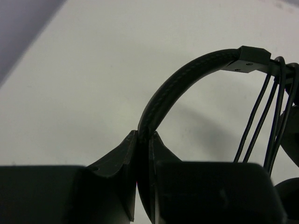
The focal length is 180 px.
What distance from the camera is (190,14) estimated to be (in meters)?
0.402

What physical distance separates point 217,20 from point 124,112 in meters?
0.284

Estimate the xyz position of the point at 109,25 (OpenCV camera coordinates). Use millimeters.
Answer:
(-91, -199, 404)

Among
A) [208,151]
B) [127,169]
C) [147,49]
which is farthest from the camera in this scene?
[147,49]

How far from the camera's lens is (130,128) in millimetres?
350

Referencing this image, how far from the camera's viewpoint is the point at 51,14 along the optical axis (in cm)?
42.5

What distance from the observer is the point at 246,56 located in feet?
0.433

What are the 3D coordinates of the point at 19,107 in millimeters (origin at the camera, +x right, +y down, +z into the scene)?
(-269, -13, 369)

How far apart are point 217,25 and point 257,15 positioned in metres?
0.091

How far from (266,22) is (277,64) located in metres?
0.329

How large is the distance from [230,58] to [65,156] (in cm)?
32.8

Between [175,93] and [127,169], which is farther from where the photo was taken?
[175,93]

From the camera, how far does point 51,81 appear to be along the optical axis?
0.379m

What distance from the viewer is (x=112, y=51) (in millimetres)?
389

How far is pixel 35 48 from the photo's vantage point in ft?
1.312

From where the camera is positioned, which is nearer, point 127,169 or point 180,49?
point 127,169

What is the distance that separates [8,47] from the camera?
1.242 ft
